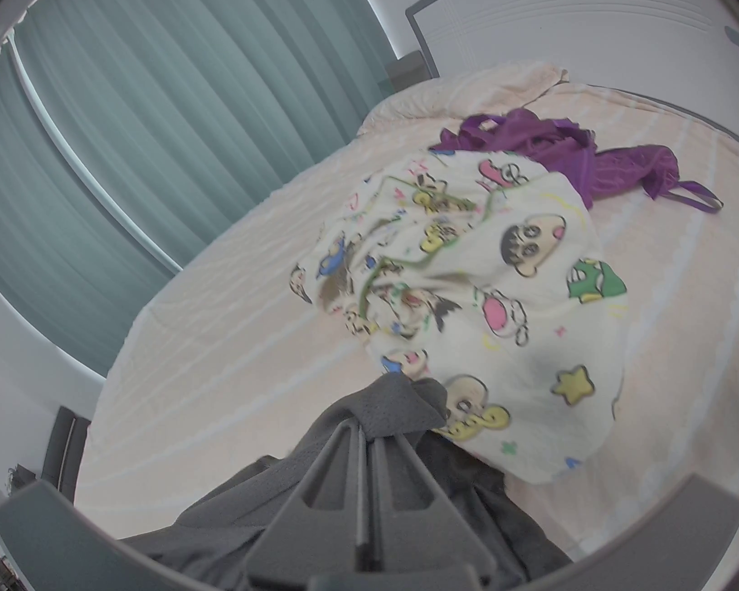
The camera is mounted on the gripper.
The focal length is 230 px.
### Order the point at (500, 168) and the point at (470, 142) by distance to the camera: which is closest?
The point at (500, 168)

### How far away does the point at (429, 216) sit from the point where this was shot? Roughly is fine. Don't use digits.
Eighteen centimetres

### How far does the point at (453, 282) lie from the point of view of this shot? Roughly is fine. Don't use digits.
Seventeen centimetres

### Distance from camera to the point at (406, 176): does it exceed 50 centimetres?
No

